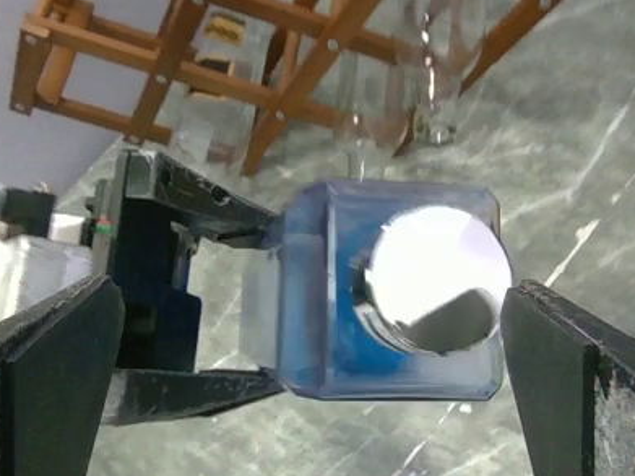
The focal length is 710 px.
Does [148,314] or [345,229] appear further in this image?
[148,314]

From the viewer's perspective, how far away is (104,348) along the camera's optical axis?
0.143 m

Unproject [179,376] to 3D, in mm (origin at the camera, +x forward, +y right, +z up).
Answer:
(300, -58, -57)

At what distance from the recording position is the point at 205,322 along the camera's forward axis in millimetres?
642

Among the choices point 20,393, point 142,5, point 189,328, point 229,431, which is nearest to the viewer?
point 20,393

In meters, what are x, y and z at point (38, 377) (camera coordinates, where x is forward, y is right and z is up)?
(0.111, -0.043, -0.022)

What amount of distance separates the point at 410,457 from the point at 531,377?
40.8 centimetres

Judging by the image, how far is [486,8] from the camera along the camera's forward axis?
48.6 centimetres

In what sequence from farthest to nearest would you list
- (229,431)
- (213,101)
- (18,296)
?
(213,101) → (229,431) → (18,296)

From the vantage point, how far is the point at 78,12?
68.0cm

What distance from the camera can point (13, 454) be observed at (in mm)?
104

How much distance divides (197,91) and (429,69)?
0.760 feet

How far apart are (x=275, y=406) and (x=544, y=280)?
23.5 cm

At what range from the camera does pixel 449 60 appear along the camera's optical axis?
0.485 m

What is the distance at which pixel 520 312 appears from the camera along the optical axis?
0.445ft

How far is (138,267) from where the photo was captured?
0.289m

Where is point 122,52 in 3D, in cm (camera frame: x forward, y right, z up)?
(57.4, -15.9, 15.2)

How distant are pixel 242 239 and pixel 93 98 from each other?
1.750 feet

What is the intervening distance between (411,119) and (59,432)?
1.638 feet

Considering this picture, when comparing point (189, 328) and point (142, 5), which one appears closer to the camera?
point (189, 328)

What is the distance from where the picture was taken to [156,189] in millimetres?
287

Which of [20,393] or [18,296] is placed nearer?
[20,393]

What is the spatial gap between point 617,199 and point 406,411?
0.759 feet
